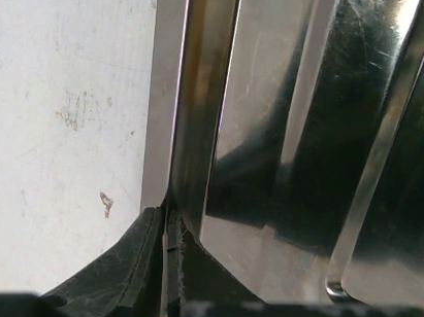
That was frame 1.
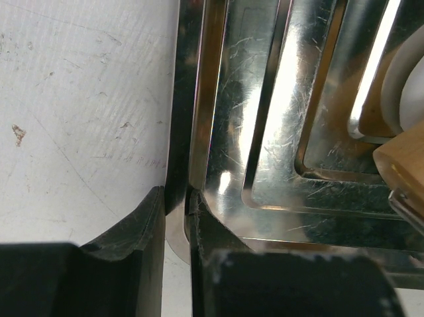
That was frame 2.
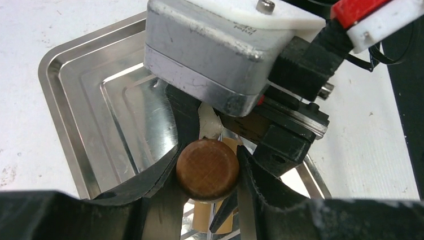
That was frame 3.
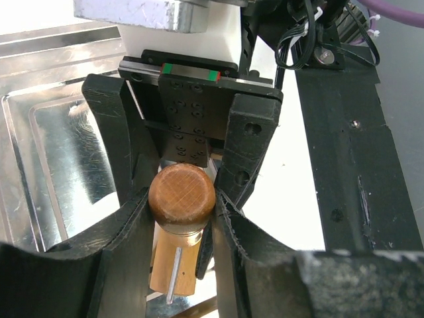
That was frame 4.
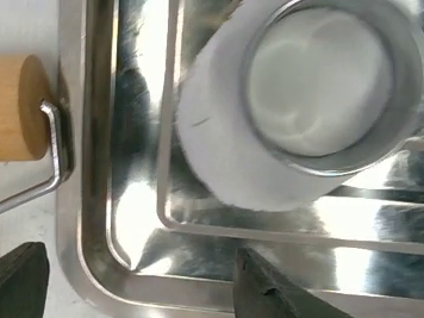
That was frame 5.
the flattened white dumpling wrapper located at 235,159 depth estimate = 0.22 metres.
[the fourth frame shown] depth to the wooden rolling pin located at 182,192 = 0.11 metres.
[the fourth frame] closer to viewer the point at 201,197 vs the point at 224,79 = The point at 201,197.
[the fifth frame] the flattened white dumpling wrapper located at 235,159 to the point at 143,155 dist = 0.04 metres.
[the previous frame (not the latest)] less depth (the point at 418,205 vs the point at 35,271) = The point at 35,271.
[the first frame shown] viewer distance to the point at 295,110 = 0.12 metres.
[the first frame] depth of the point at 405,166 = 0.12 metres.
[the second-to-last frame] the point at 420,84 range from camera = 0.46 metres.
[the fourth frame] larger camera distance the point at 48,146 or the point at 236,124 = The point at 48,146.
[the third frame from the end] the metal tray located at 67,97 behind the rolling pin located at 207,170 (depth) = 0.22 metres.
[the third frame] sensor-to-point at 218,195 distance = 0.10 metres.
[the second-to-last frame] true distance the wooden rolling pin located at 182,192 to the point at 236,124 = 0.04 metres.
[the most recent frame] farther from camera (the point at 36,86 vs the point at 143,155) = The point at 143,155.
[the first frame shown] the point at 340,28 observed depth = 0.11 metres.
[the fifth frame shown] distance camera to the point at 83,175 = 0.22 metres.
